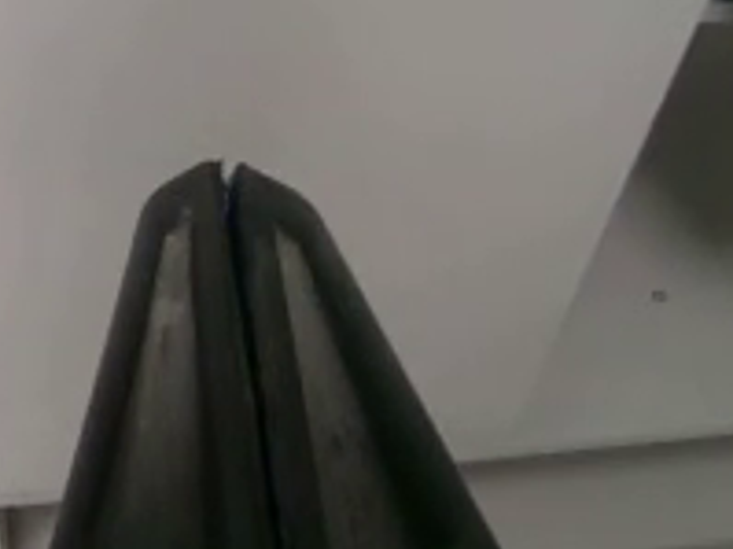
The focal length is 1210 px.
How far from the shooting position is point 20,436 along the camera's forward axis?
435 mm

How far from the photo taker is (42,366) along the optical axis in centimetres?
40.6

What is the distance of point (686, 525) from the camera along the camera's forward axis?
0.68 metres

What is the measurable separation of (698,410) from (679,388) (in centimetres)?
1.3

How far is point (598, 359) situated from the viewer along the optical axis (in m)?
0.58

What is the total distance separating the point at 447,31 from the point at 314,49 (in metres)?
0.04

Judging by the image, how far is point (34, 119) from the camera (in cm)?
32.3

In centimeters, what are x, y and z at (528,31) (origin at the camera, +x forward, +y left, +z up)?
(35.3, -4.4, 6.9)

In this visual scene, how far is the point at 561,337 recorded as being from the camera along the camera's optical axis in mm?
584

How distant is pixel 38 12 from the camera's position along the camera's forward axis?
29.8cm

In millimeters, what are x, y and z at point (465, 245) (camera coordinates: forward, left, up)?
(420, -31, 11)

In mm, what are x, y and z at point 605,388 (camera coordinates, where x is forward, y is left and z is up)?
(575, -104, -51)

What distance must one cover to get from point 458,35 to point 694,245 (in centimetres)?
31.8

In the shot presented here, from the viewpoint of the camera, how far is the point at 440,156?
1.255ft

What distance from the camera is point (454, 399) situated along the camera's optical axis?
49.2cm
